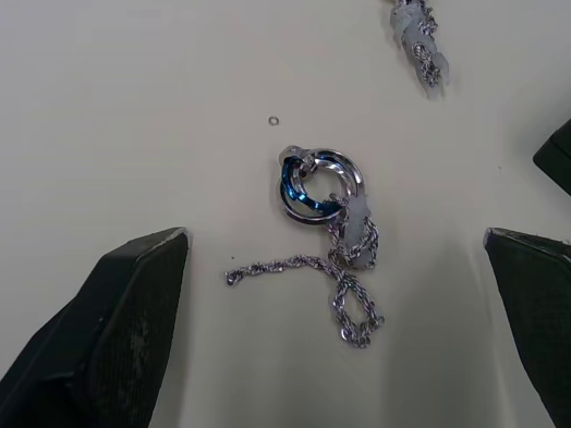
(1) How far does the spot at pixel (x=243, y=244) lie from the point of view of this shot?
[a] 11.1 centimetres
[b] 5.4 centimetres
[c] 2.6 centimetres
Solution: [a] 11.1 centimetres
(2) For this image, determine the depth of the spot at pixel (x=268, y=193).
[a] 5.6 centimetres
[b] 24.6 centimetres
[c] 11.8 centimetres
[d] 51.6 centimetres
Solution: [c] 11.8 centimetres
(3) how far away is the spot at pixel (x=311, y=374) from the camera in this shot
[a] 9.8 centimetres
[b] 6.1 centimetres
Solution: [a] 9.8 centimetres
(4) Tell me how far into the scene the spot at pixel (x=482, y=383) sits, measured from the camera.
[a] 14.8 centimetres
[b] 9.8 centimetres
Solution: [b] 9.8 centimetres
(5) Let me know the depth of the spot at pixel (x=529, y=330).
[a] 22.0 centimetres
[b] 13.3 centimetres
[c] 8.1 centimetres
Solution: [c] 8.1 centimetres
